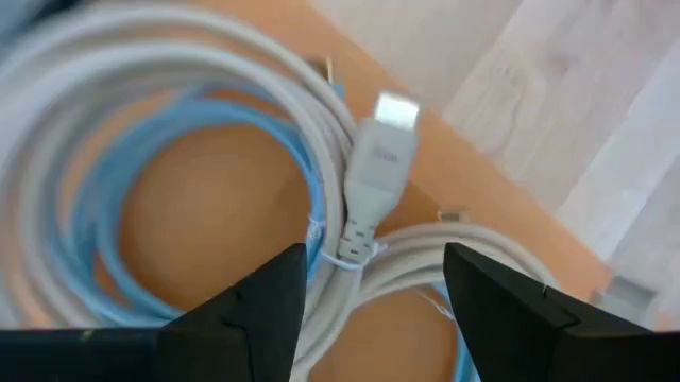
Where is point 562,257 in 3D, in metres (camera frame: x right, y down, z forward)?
(0.133, 0.038, 0.207)

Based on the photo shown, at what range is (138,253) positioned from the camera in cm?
16.8

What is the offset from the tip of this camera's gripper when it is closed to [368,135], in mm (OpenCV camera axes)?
(-2, -38, 0)

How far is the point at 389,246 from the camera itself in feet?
0.464

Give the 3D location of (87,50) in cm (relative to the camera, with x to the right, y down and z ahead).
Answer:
(-8.4, -4.7, 11.2)

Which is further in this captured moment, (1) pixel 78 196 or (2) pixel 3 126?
(1) pixel 78 196

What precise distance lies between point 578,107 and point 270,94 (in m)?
0.192

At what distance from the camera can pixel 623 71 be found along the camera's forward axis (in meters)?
0.209

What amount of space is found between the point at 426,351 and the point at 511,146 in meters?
0.127

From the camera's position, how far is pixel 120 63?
0.108 metres

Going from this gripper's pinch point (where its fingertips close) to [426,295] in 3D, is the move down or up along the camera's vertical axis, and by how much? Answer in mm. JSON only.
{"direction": "down", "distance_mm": 36}

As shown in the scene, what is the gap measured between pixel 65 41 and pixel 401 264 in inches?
5.41

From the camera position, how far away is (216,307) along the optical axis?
0.065 m

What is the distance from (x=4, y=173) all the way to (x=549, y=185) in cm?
25.4

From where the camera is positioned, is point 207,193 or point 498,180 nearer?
point 207,193

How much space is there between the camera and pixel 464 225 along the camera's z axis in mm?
147

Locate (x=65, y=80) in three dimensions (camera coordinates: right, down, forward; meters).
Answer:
(-0.089, -0.037, 0.109)

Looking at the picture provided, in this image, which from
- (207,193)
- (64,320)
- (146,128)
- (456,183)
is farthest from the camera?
(456,183)

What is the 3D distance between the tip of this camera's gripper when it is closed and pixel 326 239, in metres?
0.016

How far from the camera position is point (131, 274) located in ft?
0.552

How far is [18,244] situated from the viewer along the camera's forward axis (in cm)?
12.6

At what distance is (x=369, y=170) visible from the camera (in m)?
0.110

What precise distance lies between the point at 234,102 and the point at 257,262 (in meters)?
0.081

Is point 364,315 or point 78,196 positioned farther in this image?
point 364,315

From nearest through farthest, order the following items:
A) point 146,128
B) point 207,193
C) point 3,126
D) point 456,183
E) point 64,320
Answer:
point 3,126 → point 64,320 → point 146,128 → point 207,193 → point 456,183

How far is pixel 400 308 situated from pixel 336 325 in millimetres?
76

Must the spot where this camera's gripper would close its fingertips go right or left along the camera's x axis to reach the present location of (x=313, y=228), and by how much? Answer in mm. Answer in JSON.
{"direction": "left", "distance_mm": 20}
